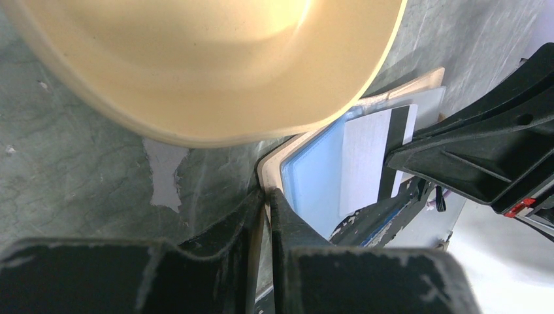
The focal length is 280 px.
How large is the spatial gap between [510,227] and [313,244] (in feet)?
3.541

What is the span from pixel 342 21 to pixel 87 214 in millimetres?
113

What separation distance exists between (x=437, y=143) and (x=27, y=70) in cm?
20.7

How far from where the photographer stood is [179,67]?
9.2 centimetres

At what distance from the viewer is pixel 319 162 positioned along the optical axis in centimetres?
16.7

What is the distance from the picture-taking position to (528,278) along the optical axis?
85.4 cm

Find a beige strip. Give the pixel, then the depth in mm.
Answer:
(264,180), 145 mm

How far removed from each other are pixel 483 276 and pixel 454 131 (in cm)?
99.7

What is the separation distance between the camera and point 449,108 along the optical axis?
1.034 feet

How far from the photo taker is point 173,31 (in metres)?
0.087

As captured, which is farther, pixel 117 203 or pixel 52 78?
pixel 117 203

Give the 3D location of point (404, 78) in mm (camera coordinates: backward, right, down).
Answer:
(-210, 96, -60)

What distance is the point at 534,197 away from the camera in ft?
0.598

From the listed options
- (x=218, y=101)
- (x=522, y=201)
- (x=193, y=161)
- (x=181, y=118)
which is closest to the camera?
(x=181, y=118)

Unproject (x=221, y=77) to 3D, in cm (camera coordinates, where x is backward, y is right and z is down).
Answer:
(-10.3, -2.0, -3.0)

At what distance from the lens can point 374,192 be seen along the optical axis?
0.220m

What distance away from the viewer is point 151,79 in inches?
3.42

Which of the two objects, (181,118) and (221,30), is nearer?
(181,118)

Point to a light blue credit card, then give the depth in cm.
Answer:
(313, 186), 17.2 cm
